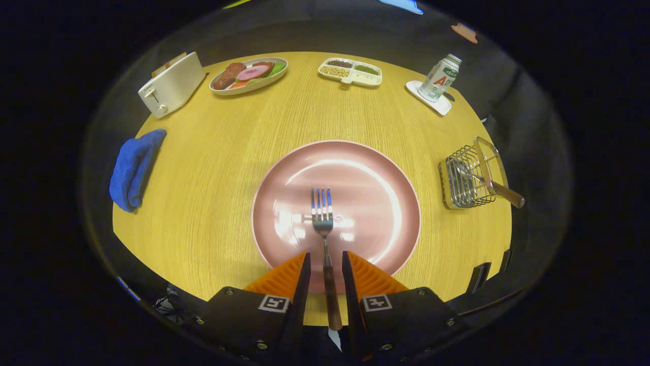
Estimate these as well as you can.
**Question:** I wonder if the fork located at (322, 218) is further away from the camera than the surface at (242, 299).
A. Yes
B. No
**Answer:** A

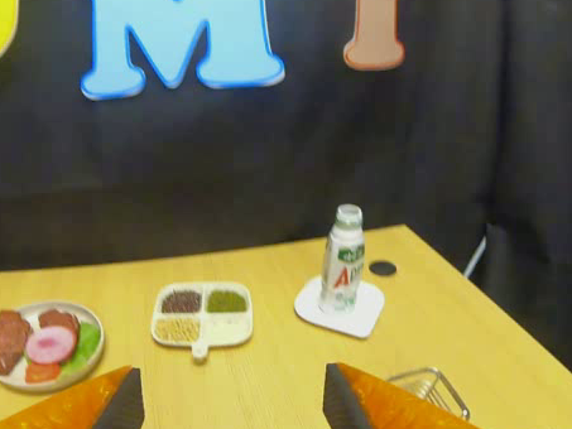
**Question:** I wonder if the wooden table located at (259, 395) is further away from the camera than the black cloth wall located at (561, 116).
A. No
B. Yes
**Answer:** A

